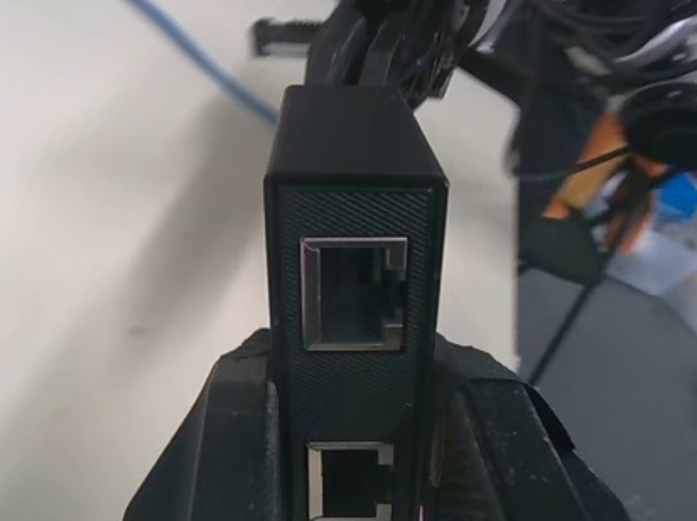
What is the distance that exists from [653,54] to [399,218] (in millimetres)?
276

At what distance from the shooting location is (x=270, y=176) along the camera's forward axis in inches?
3.01

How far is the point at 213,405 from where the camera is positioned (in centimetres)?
7.2

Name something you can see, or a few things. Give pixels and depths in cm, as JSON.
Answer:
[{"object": "small black box", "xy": [355, 297], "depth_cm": 7.8}]

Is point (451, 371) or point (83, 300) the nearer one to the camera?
point (451, 371)

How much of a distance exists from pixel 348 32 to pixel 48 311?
134mm

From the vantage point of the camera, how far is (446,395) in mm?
79

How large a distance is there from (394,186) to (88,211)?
21.4 cm

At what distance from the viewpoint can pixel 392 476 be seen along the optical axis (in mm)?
85

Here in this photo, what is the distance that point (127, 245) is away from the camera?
25.7cm

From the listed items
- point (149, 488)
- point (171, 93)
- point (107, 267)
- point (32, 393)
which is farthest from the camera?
point (171, 93)

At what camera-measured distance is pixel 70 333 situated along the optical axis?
21.4 cm

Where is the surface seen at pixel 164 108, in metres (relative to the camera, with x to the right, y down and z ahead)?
(-0.095, -0.078, 0.340)

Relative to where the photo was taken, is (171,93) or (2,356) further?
(171,93)

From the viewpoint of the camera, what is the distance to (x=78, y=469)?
7.17 inches

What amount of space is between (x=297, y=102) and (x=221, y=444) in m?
0.057

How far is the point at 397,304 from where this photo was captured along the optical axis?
7.9 cm

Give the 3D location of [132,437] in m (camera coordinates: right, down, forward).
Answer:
(-0.067, 0.055, 0.199)
